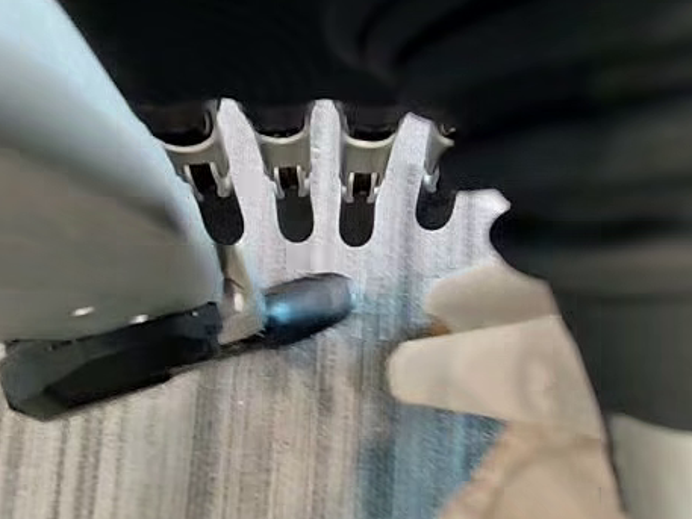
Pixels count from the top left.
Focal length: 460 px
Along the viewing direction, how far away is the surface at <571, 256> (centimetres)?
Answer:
7.1 cm
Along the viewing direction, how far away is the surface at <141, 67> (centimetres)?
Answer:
7.9 cm
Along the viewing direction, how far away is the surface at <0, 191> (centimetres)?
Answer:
10.5 cm
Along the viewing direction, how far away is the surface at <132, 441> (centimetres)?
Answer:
52.7 cm
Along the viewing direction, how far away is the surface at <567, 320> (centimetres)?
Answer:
8.9 cm
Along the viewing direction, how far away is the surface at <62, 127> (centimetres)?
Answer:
10.4 cm
